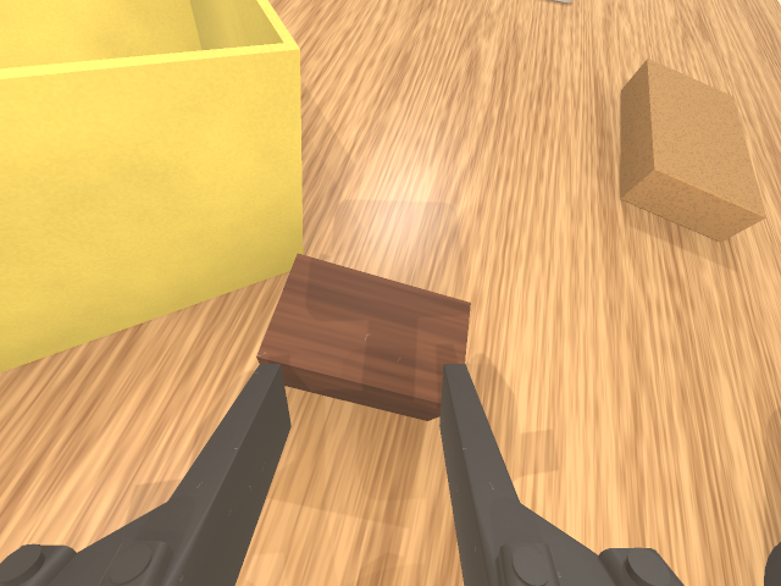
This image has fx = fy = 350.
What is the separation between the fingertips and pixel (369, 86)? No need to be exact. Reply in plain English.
Pixel (369, 86) is 19 cm away.

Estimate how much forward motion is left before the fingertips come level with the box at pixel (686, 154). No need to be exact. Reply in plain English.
15 cm.

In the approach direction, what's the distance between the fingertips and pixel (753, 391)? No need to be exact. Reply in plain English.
Approximately 6 cm.

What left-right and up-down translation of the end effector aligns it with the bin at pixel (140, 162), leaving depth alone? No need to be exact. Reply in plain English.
You'd go 5 cm to the left and 6 cm up.

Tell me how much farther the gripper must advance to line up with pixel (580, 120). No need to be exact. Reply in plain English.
About 20 cm, forward only.

